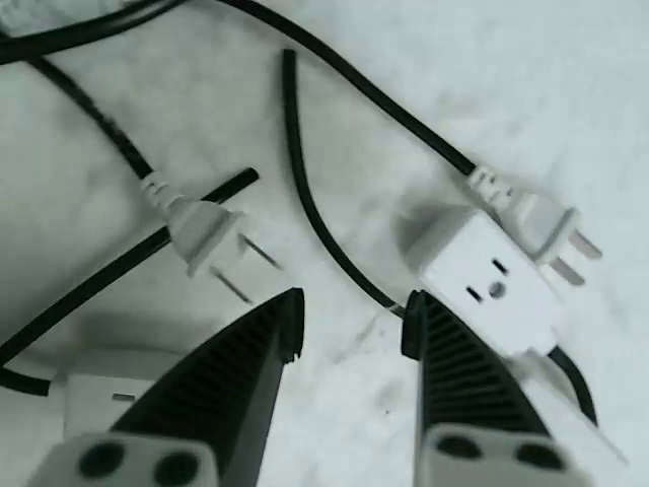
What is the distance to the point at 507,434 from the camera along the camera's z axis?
77mm

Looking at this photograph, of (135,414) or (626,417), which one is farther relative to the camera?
(626,417)

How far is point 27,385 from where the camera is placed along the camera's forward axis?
148 millimetres

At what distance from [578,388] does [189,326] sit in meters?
0.141

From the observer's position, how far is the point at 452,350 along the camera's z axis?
10.5cm

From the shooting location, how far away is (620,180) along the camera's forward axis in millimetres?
164

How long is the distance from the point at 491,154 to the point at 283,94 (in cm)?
7.4

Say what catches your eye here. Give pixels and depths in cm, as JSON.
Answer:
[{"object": "socket", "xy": [488, 284], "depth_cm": 14.4}, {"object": "loose plug", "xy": [208, 234], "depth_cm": 14.0}, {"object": "counter", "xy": [568, 91], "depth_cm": 15.8}]

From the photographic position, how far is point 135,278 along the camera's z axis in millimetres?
154

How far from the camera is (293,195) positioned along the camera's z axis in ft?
0.508

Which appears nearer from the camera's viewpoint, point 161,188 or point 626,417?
point 161,188

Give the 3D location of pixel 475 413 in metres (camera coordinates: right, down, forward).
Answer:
(0.026, 0.031, 0.085)

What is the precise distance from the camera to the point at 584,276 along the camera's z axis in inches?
6.64

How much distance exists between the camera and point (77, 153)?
14.7 cm

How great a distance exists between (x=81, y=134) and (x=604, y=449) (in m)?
0.196

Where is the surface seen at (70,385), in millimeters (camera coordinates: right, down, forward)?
(-81, 44, 142)

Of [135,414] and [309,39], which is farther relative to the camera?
[309,39]

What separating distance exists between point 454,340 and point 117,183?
11.5cm
